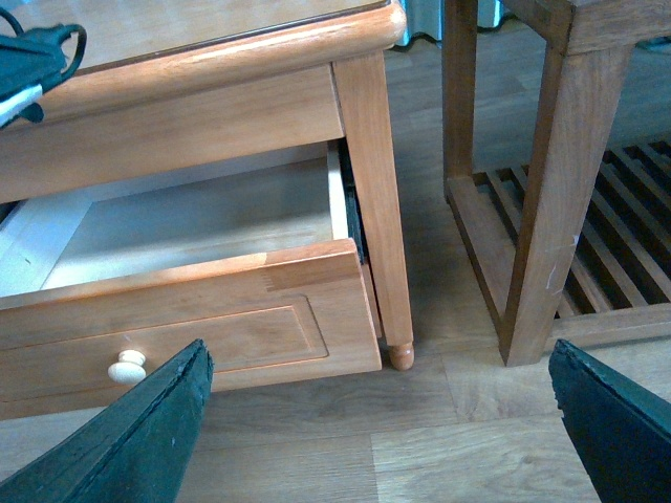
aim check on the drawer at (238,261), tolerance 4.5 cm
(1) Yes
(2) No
(2)
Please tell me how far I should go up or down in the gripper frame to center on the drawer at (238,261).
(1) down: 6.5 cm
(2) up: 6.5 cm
(1)
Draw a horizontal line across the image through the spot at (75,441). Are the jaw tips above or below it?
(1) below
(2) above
(2)
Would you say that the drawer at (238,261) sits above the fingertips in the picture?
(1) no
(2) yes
(2)
